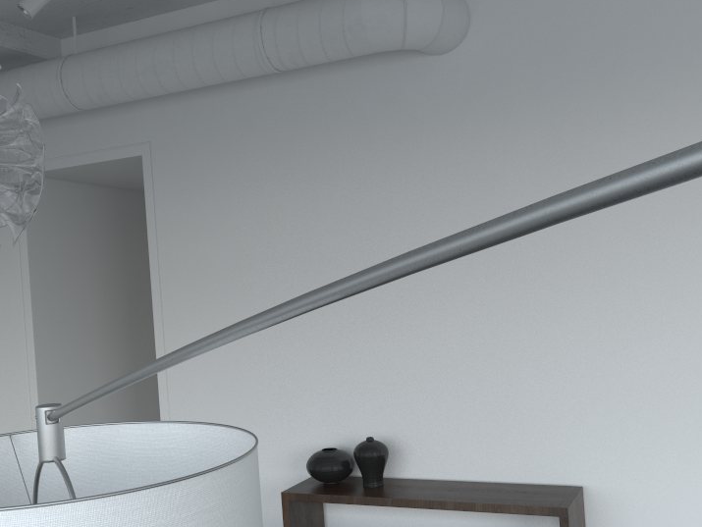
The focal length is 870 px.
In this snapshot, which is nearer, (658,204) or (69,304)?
(658,204)

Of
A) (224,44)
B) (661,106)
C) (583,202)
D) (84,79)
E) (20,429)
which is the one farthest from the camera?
(20,429)

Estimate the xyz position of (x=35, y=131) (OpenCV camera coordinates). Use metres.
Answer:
(-0.68, -0.28, 1.84)

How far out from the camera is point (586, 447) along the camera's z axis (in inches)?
159

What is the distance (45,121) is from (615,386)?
12.0 ft

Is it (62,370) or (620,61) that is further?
(62,370)

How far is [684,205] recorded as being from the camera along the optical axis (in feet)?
12.7

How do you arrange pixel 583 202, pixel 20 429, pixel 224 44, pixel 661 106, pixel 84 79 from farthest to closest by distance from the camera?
pixel 20 429 > pixel 84 79 > pixel 224 44 > pixel 661 106 > pixel 583 202

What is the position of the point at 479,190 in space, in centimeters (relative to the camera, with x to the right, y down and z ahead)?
(61, -35, 423)

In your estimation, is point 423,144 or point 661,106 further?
point 423,144

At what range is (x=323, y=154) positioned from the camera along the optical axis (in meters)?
4.56

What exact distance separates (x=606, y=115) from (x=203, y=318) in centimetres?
237

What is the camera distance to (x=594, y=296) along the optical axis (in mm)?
4025

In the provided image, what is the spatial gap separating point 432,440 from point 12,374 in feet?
9.28

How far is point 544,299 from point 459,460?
2.93 ft

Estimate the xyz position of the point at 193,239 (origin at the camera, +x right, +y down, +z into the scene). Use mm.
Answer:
(-891, -134, 4898)

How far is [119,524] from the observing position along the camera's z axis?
71cm

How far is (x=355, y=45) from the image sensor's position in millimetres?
4087

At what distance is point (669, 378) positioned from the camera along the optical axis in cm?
390

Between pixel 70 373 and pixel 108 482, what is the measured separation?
4.86 metres

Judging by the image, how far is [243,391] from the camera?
478 centimetres

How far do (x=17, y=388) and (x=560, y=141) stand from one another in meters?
3.66

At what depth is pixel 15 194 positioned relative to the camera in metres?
1.73
